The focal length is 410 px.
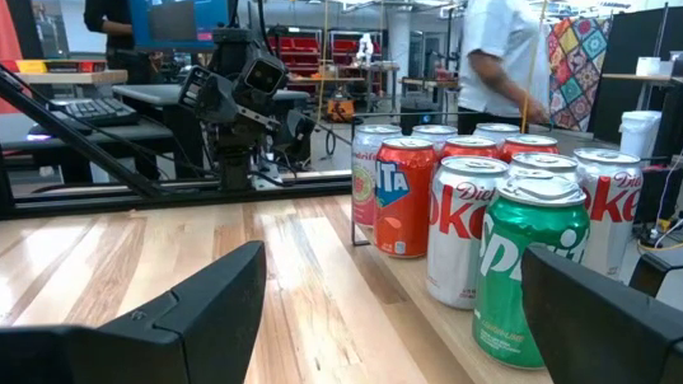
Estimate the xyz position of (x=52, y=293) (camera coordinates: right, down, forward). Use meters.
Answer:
(-0.338, 0.118, 0.489)

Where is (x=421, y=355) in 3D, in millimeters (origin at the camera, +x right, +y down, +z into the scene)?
(73, 149, 367)

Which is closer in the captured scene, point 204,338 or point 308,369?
point 204,338

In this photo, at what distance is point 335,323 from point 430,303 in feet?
0.338

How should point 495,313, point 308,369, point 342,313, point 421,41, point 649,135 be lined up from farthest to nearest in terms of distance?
point 421,41 > point 649,135 > point 342,313 > point 308,369 > point 495,313

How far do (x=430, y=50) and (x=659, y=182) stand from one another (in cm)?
309.2

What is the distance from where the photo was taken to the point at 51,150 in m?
1.038

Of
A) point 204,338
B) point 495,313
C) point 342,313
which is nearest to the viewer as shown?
point 204,338

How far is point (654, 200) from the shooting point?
2.554 meters

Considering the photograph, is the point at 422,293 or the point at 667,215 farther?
the point at 667,215

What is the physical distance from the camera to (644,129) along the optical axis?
3.285m

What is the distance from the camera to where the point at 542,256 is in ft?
0.316

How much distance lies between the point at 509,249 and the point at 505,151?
18.6 cm

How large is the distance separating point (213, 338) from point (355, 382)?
29.7 cm

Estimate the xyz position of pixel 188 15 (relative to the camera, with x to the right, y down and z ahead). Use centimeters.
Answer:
(-58.9, -68.2, 160.2)

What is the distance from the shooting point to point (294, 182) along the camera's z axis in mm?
851

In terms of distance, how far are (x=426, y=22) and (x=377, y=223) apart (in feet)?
16.864

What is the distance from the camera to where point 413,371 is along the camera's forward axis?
0.345 metres

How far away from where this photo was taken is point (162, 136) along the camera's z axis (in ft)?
4.285

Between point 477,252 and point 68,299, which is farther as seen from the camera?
point 68,299

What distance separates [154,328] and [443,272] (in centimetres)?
31.8

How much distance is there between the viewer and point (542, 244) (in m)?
0.255

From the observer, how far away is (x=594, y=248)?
1.155ft
